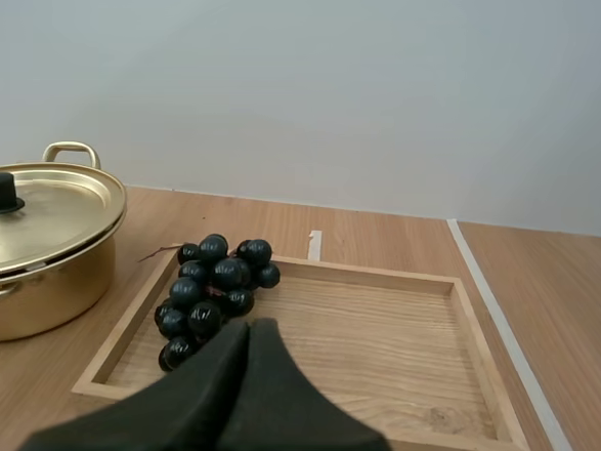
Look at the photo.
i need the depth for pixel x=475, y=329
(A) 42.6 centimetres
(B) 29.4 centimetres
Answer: B
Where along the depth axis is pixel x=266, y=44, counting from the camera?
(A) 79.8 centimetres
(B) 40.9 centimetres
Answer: B
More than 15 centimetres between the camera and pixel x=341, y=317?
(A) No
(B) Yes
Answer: B
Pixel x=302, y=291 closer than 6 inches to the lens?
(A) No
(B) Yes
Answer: A
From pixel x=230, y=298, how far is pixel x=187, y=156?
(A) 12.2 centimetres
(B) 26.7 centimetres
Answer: B
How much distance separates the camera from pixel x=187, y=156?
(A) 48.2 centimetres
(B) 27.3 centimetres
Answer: A
